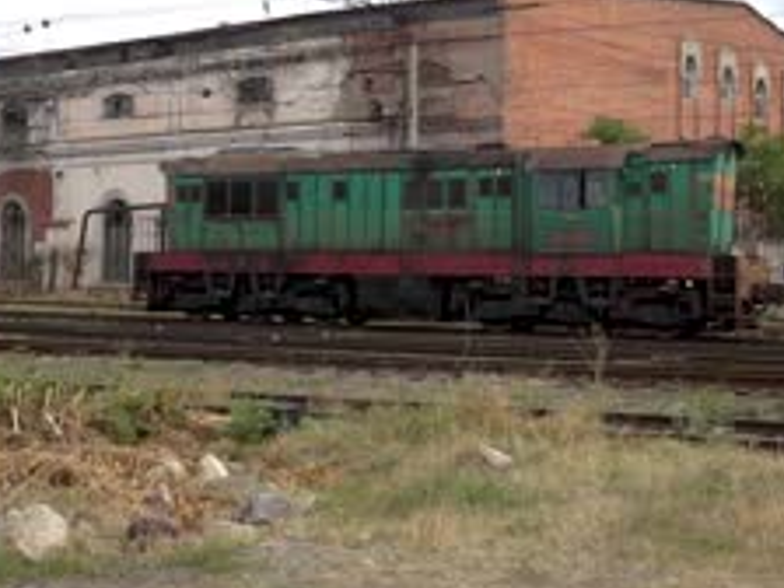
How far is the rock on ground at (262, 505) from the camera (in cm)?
844.9
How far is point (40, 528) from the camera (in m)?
7.539
